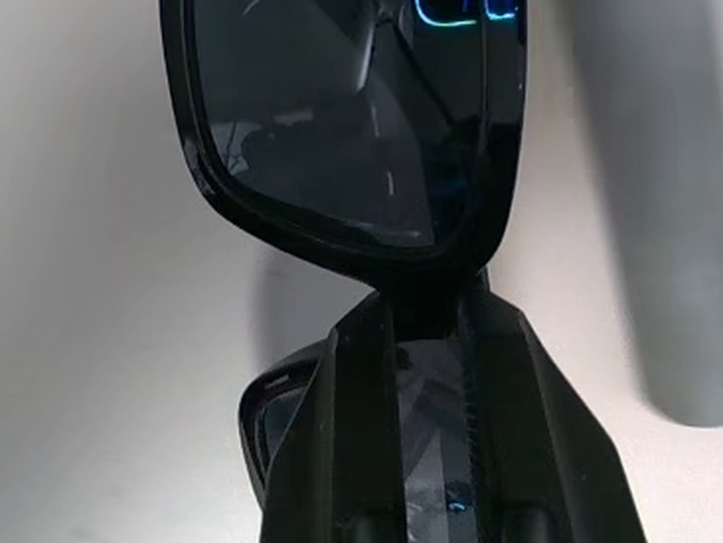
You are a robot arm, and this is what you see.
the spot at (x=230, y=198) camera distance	0.122 m
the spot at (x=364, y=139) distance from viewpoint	0.116 m
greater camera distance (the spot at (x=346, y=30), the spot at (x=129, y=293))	The spot at (x=129, y=293)
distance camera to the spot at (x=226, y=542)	0.181 m
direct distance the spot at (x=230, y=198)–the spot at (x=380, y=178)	0.024 m
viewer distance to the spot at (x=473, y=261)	0.119 m
